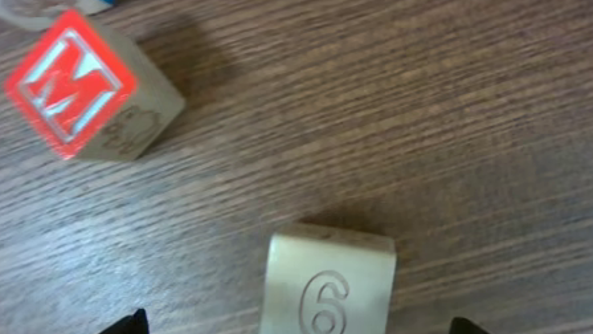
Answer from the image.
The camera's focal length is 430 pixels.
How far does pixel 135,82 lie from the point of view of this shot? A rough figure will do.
5 in
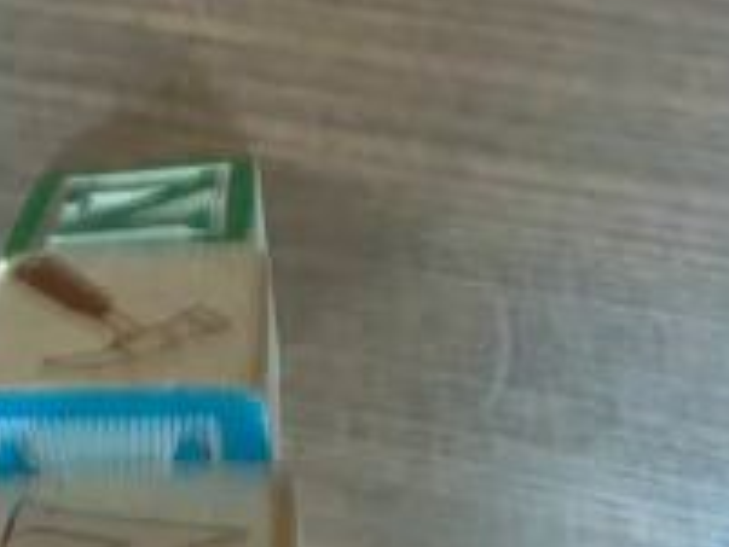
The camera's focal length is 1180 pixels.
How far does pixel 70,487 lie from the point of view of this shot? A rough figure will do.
4 in
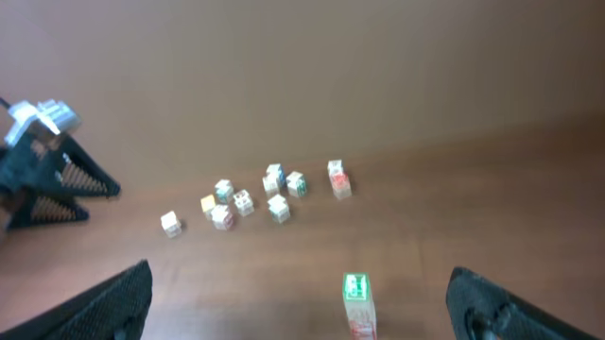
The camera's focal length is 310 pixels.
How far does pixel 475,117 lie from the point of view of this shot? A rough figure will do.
27 in
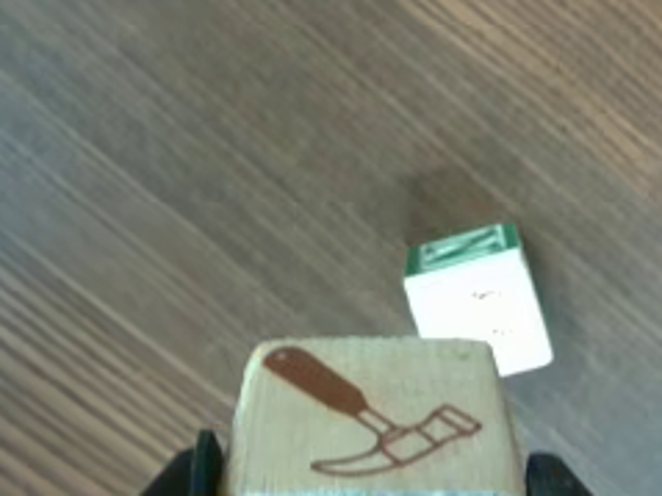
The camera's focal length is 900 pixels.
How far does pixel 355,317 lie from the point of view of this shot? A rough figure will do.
10 in
